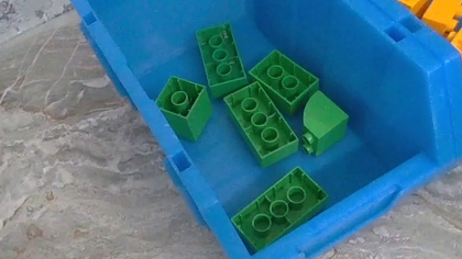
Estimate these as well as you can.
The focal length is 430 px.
Sorting by position in the frame with the lowest in the image listed first, which of the small green brick at pixel (226, 71) or the green plastic brick at pixel (262, 124) comes first? Format: JSON -> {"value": "the green plastic brick"}
To drag a selection box from the center of the green plastic brick at pixel (262, 124) to the center of the small green brick at pixel (226, 71) in top-origin pixel coordinates, would the y displacement be positive or negative? Format: JSON -> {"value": "negative"}
